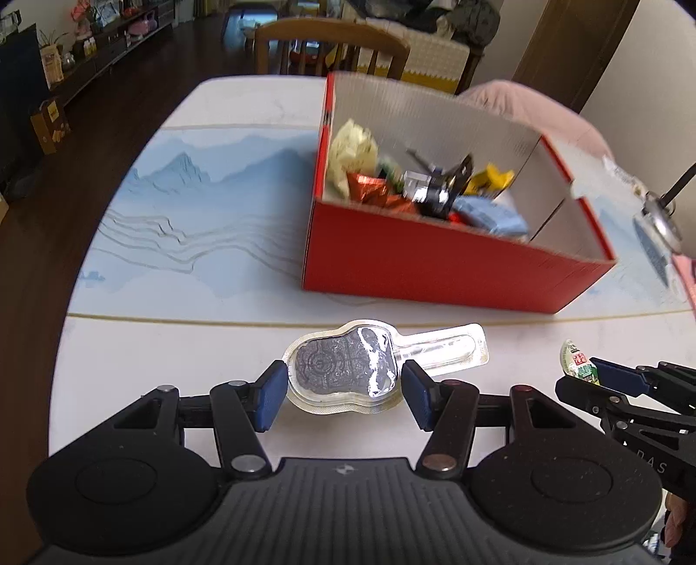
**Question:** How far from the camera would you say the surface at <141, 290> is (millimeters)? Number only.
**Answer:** 249

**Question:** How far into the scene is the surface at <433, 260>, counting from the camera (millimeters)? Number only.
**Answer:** 229

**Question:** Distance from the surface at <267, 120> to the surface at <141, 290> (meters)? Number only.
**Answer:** 0.293

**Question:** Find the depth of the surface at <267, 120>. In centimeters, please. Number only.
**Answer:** 40.5

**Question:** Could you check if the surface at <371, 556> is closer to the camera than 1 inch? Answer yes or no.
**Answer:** no

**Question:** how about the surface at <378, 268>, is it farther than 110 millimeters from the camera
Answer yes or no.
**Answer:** yes

